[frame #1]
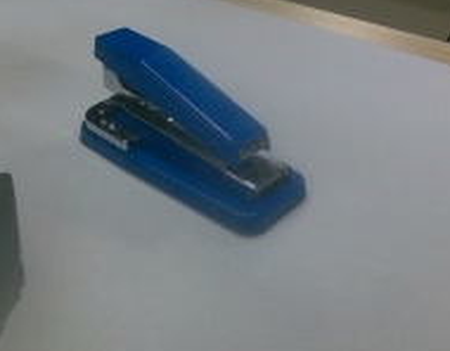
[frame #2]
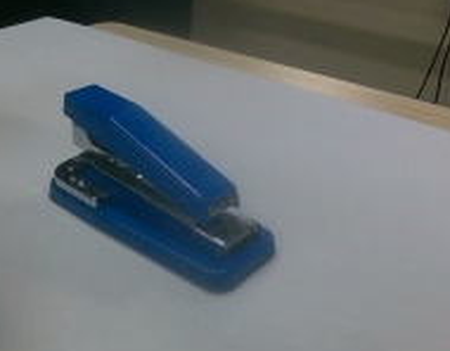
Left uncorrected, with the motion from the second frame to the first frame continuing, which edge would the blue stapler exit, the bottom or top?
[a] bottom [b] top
[b]
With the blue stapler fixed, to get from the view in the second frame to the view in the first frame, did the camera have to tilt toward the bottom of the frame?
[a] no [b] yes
[b]
